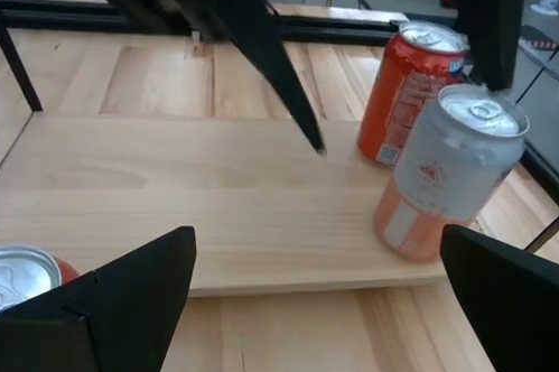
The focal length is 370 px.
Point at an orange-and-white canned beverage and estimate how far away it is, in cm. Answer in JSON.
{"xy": [464, 147], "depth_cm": 22.0}
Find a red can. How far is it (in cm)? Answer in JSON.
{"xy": [424, 55], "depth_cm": 28.2}
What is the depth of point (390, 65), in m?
0.30
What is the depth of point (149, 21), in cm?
14.9
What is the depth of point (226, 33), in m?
0.15
